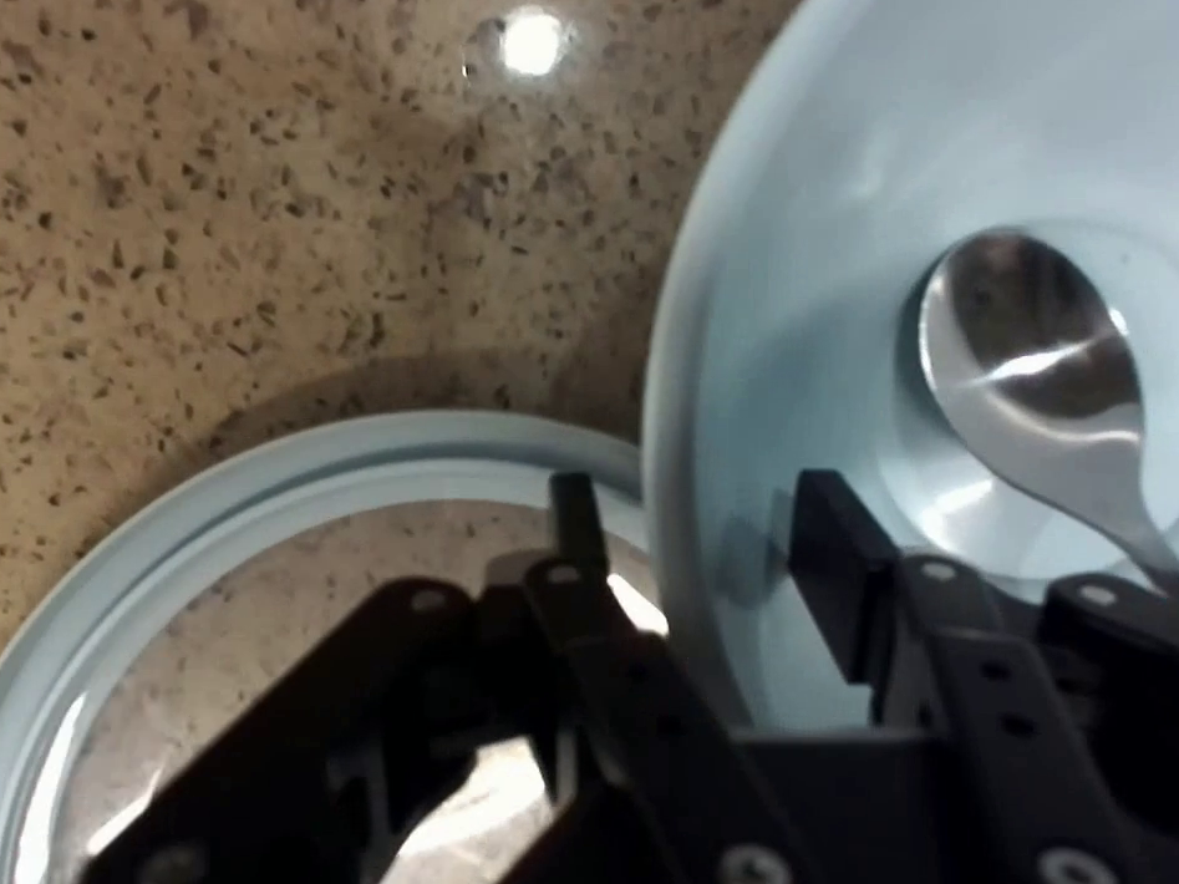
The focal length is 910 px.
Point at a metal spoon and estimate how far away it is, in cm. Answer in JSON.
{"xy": [1040, 362], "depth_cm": 18.2}
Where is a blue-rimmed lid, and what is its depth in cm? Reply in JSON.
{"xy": [0, 722], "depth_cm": 17.1}
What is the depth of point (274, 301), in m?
0.179
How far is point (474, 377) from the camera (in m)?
0.185
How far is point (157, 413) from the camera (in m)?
0.176
